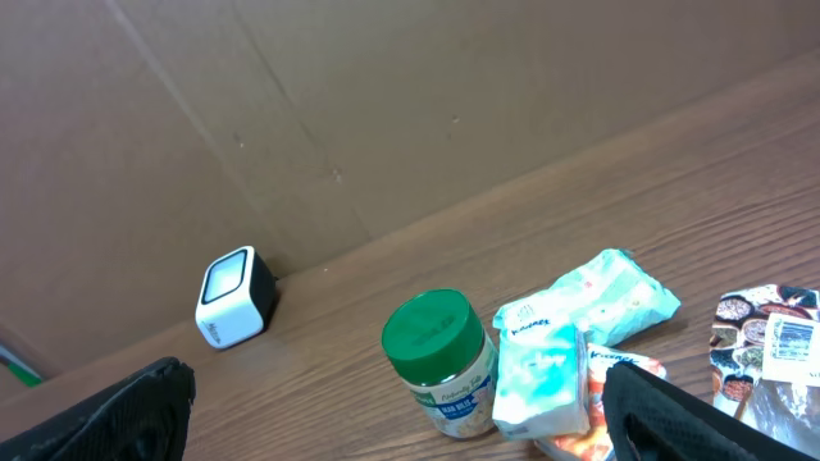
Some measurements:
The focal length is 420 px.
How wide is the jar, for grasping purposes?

Approximately 0.062 meters

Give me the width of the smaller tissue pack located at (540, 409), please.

Approximately 0.049 meters

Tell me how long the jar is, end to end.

Approximately 0.101 meters

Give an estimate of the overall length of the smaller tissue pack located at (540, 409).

Approximately 0.071 meters

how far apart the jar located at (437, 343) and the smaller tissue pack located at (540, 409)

Approximately 0.067 meters

